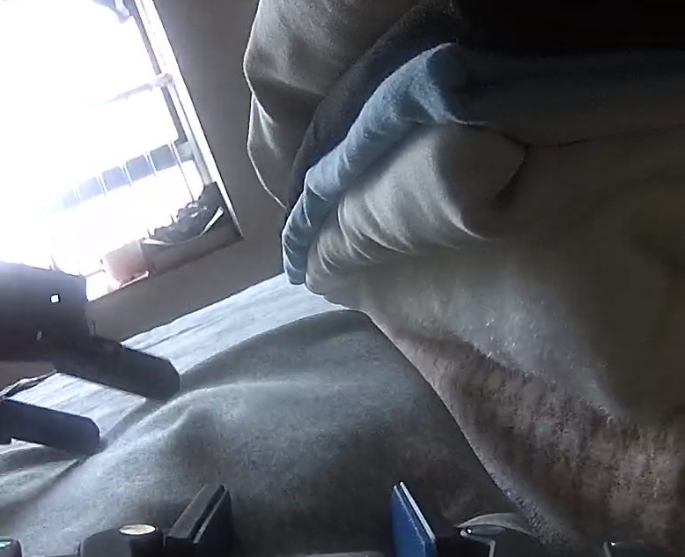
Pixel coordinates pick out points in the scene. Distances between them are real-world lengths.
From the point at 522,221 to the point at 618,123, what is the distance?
3.2 cm

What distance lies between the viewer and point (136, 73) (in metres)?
2.738

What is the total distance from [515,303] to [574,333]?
2.0 centimetres

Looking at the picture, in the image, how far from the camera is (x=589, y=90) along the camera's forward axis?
125 millimetres

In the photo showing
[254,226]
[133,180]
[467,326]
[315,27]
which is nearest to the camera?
[315,27]

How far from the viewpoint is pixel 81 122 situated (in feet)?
8.991

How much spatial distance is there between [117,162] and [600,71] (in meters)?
2.991

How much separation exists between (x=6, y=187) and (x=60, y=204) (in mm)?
266

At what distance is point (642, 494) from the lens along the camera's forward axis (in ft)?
0.521

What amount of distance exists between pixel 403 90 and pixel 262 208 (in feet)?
7.310

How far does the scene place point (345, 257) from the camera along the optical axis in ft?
0.867

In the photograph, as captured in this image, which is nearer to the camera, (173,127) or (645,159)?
(645,159)

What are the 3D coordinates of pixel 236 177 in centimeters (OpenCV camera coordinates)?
(-37.4, -36.2, 230.8)

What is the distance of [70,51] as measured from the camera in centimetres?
262.8

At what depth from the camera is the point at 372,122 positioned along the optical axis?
6.17 inches

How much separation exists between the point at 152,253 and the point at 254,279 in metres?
0.416

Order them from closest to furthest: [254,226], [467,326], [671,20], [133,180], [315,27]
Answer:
[671,20], [315,27], [467,326], [254,226], [133,180]

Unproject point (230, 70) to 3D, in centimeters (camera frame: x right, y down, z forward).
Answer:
(-39.7, -75.5, 227.8)

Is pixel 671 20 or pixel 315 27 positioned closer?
pixel 671 20

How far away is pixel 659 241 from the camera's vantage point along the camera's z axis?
0.498 ft

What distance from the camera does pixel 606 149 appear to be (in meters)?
0.143

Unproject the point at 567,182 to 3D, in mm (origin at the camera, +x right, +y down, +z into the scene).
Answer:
(51, -22, 143)
